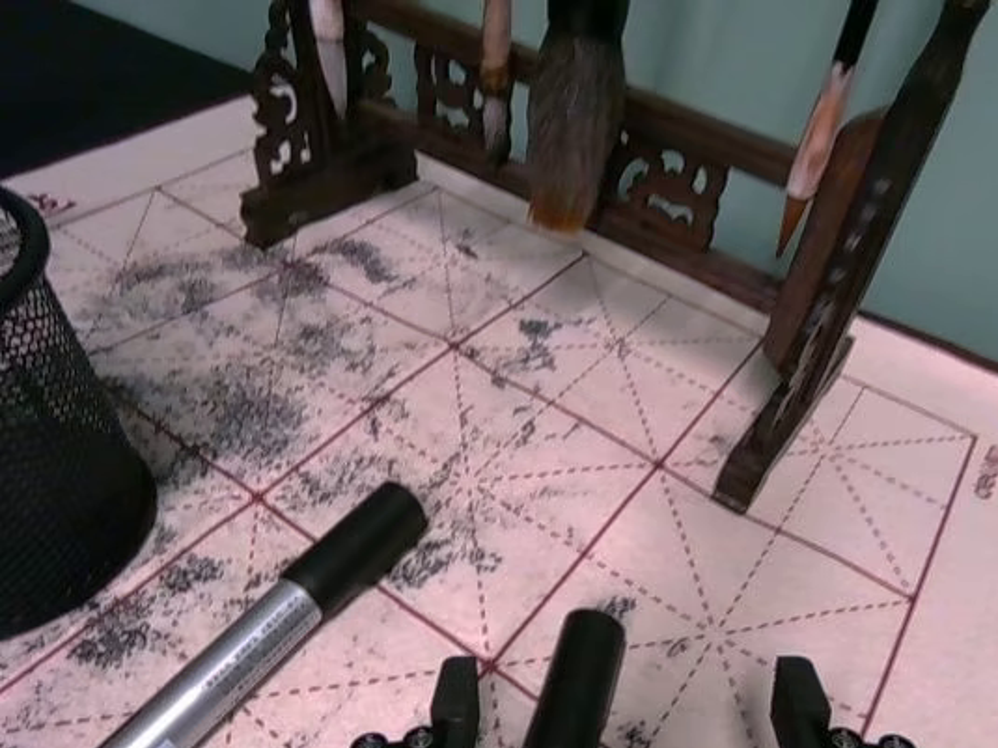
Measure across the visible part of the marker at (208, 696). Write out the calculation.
Real span ≈ 1.6 cm
Edge pixels: (183, 669), (226, 715)
Span in the image = sqrt((226 - 183)^2 + (715 - 669)^2) = 63 px
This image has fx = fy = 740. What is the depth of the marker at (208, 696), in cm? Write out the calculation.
Depth = focal length * real span / span in the image = 740 * 1.6 / 63 = 18.8 cm
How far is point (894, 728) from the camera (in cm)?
21.2
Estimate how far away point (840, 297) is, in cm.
23.2
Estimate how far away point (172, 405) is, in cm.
26.6
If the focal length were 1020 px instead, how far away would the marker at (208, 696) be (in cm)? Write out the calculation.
Depth = focal length * real span / span in the image = 1020 * 1.6 / 63 = 25.9 cm
